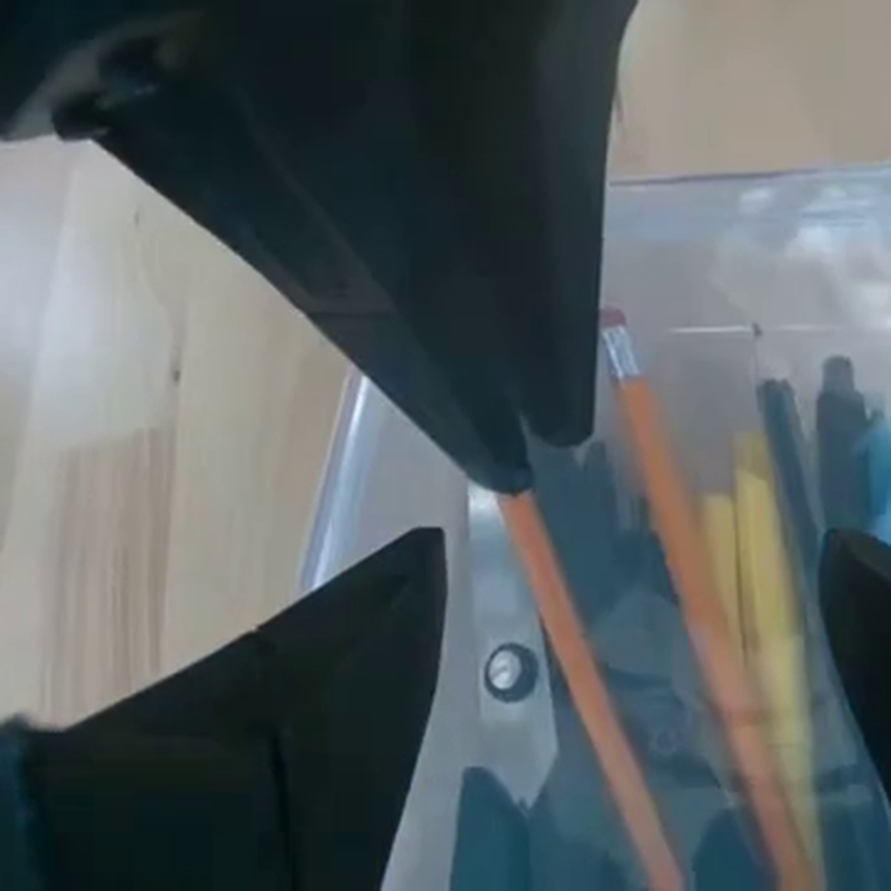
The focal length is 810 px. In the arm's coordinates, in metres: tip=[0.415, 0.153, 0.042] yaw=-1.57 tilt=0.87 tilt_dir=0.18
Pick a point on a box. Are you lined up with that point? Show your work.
Box: at (619, 768)
Going straight down, the gripper lands at: (672, 652)
Error right in the picture ~ -0.010 m
Error up in the picture ~ -0.019 m
Picture right, in the arm's axes = (cos(yaw), sin(yaw)) = (cos(-1.57), sin(-1.57)) = (0.001, -1.000)
Picture up, in the arm's axes = (-sin(yaw), cos(yaw)) = (1.000, 0.001)
Move = error right * picture right + error up * picture up = -0.010 * (0.001, -1.000) + (-0.019) * (1.000, 0.001) = (-0.019, 0.010) m
Goal = tip + move = (0.415, 0.153) + (-0.019, 0.010) = (0.396, 0.163) m
Distance to move = sqrt((-0.019)**2 + 0.010**2) = 0.021 m
Lined up (within 0.02 m)? 0.021 >= 0.02, so no
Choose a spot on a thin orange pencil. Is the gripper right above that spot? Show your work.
Thin orange pencil: at (582, 669)
Going straight down, the gripper lands at: (672, 652)
Error right in the picture ~ -0.016 m
Error up in the picture ~ -0.003 m
Picture right, in the arm's axes = (cos(yaw), sin(yaw)) = (cos(-1.57), sin(-1.57)) = (0.001, -1.000)
Picture up, in the arm's axes = (-sin(yaw), cos(yaw)) = (1.000, 0.001)
Move = error right * picture right + error up * picture up = -0.016 * (0.001, -1.000) + (-0.003) * (1.000, 0.001) = (-0.003, 0.016) m
Goal = tip + move = (0.415, 0.153) + (-0.003, 0.016) = (0.412, 0.169) m
Distance to move = sqrt((-0.003)**2 + 0.016**2) = 0.016 m
Lined up (within 0.02 m)? 0.016 < 0.02, so yes
